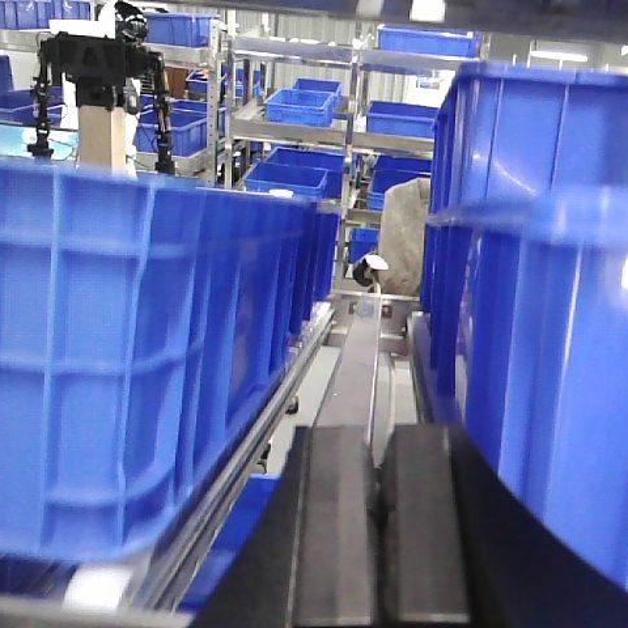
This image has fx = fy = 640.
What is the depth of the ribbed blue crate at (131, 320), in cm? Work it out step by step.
Real size ≈ 16.1 cm
Edge pixels: (107, 560), (147, 174)
Size in the image = √((147 − 107)² + (560 − 174)²) = 388 px
Depth = focal length × real size / size in the image = 640 × 16.1 / 388 = 26.6 cm
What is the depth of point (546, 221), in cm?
18.6
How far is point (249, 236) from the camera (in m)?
0.396
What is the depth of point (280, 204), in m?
0.470
